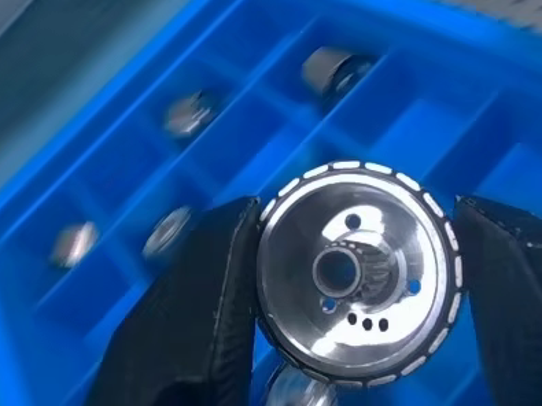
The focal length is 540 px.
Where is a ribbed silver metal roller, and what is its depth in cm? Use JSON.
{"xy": [360, 261], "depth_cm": 9.3}
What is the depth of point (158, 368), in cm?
6.2
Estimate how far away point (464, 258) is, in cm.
9.7
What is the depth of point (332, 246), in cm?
9.8
